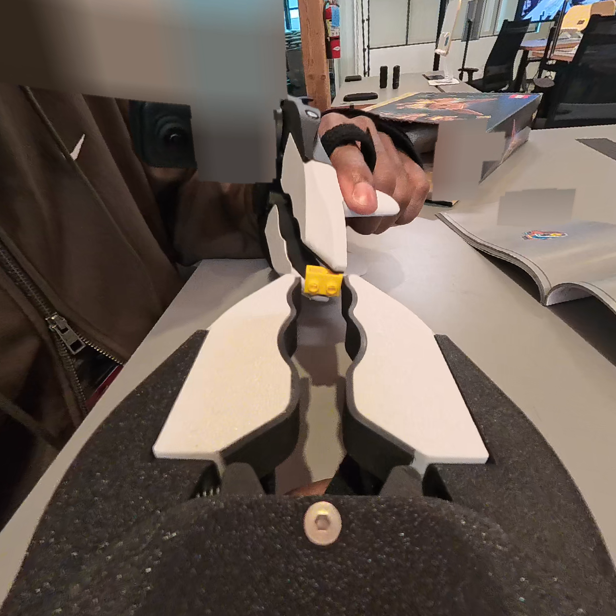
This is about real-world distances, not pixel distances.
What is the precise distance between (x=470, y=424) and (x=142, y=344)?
27.1 cm

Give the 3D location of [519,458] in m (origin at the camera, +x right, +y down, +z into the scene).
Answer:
(0.042, 0.030, 0.062)

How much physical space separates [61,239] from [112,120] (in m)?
0.130

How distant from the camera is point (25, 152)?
21.9cm

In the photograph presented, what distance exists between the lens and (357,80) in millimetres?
2371

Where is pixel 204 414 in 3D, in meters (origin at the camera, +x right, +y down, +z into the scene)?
(-0.022, 0.023, 0.072)

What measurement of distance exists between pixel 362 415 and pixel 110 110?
34.8 centimetres

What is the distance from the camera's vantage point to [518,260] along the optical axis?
27.1cm

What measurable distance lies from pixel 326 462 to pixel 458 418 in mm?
133

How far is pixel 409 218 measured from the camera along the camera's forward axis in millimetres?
233

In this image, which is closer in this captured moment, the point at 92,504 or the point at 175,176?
the point at 92,504

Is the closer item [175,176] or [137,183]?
[137,183]

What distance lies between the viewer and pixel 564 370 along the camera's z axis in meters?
0.208

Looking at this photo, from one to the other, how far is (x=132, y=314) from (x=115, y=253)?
0.053 m

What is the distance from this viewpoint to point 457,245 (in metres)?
0.338

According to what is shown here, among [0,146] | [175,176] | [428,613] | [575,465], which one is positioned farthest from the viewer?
[175,176]

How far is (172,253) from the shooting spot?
38.2 cm

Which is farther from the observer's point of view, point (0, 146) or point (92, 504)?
point (0, 146)

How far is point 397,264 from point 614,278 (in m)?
0.167

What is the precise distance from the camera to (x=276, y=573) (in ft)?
0.151

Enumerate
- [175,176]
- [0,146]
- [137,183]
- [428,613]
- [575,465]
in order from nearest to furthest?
1. [428,613]
2. [575,465]
3. [0,146]
4. [137,183]
5. [175,176]

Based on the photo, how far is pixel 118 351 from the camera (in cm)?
27.0

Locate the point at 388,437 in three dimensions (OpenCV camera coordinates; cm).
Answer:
(1.7, 2.7, 6.7)
